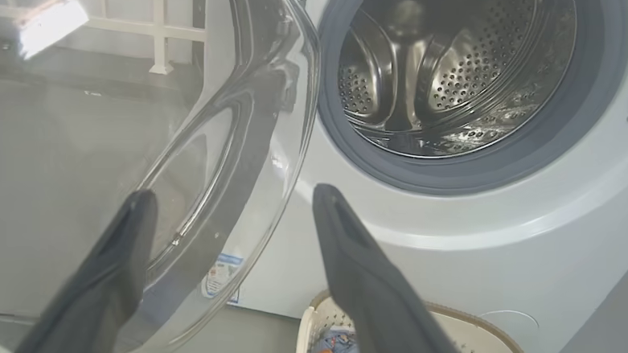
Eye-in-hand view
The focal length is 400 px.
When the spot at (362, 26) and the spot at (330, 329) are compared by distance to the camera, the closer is the spot at (362, 26).
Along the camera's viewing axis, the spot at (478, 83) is 0.490 m out.
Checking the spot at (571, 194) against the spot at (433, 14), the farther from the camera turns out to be the spot at (571, 194).
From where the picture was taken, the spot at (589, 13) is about 0.420 m away.
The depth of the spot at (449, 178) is 0.544 m.
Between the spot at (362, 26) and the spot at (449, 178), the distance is 0.227 m.
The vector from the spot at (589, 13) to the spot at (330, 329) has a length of 0.490 m.
